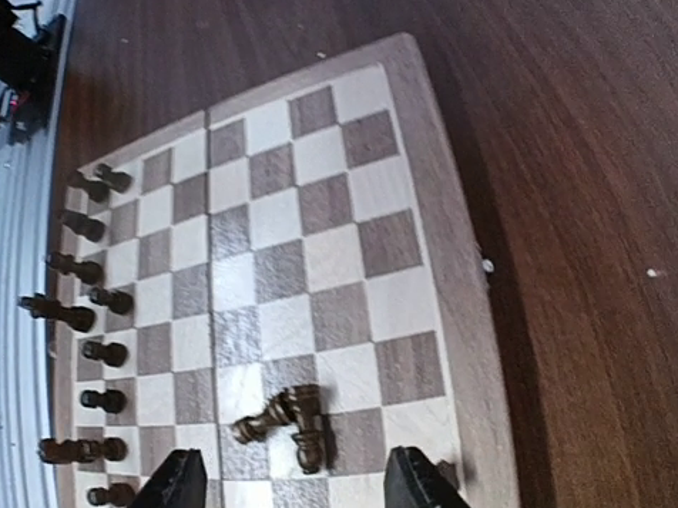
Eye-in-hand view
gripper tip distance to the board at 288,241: 17.0 cm
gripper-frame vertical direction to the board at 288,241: down
